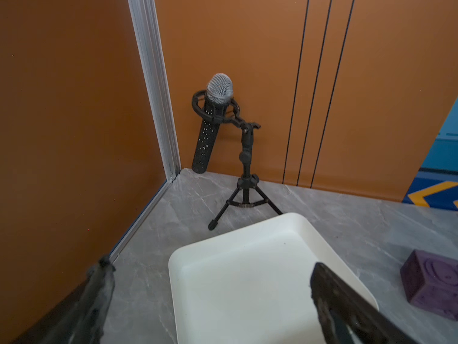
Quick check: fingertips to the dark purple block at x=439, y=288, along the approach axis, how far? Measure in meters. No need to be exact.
The dark purple block at x=439, y=288 is 0.11 m ahead.

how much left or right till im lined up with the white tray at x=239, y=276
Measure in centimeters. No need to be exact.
About 4 cm right, I think.

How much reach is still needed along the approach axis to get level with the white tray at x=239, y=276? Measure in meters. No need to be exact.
Around 0.17 m to go.

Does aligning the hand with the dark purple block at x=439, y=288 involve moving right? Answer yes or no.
Yes

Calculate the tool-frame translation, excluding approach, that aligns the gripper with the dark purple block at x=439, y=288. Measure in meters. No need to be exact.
The gripper should go 0.31 m right and 0.19 m down.

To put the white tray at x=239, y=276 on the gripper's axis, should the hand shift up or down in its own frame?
In the gripper's own frame, the vertical direction toward the white tray at x=239, y=276 is down.

